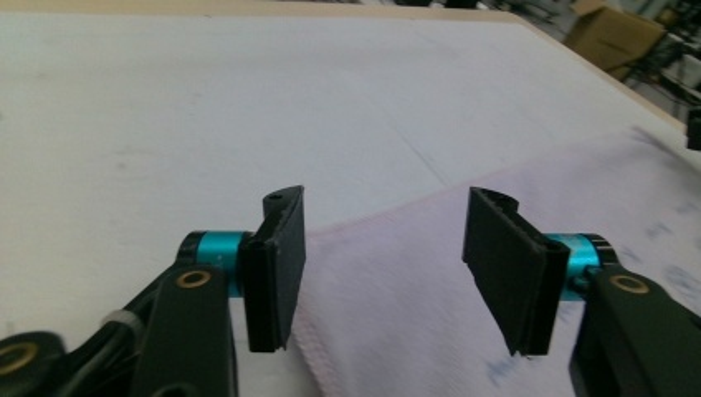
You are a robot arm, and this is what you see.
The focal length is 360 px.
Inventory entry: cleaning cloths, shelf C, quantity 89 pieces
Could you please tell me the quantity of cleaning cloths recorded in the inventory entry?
89 pieces
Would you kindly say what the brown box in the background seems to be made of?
It seems to be made of cardboard.
How much distance separates the camera from the spot at 399,139? Roughly is fine.
220 mm.
How far is it from the pale pink cloth at 429,280 over to the spot at 248,106? Roughly is fine.
135 mm.
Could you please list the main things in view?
In view are two black gripper fingers with teal parts, a pale pink cloth, a white tabletop and a brown cardboard box in the background.
Tell me how far into the scene the spot at 248,106 sits, measured from the camera. Roughly is fine.
202 mm.
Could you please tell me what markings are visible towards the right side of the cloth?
Faint bluish-grey marks
Estimate the camera's range to the pale pink cloth at 429,280. Roughly is fine.
157 mm.
